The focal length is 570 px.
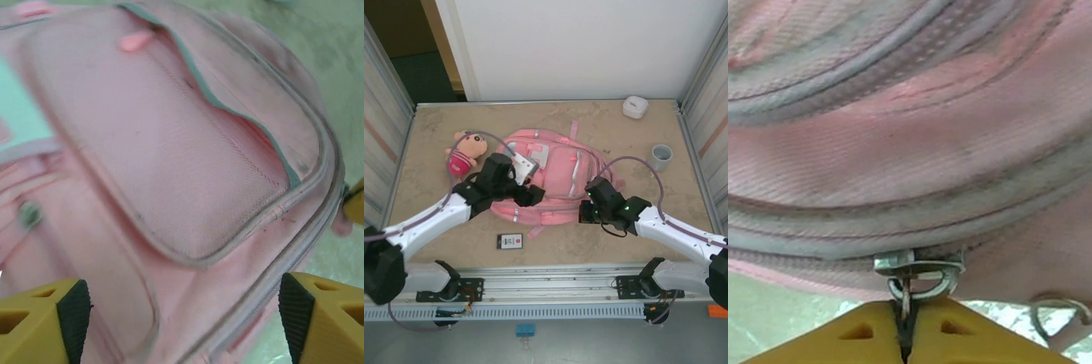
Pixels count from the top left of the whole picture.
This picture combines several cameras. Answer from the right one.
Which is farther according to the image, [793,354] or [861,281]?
[861,281]

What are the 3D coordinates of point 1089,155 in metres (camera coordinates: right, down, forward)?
(0.028, -0.004, 0.088)

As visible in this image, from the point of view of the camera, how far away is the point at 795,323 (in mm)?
200

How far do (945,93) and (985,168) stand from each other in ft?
0.045

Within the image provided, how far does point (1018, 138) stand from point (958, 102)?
11 mm

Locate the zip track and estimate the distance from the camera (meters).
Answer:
(738, 232), 0.096 meters

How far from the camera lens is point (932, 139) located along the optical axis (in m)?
0.090

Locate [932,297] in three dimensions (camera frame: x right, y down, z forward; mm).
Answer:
(4, 18, 93)

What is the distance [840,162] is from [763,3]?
0.097 feet

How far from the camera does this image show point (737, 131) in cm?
9.7

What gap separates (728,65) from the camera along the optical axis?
9.2 centimetres

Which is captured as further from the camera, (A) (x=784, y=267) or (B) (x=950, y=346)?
(A) (x=784, y=267)

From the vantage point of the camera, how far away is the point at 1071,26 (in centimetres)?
8.7

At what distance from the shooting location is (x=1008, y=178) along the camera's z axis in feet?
0.288

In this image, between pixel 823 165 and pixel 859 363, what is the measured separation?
33mm

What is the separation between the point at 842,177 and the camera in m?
0.092

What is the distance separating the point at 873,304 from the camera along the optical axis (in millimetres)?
91
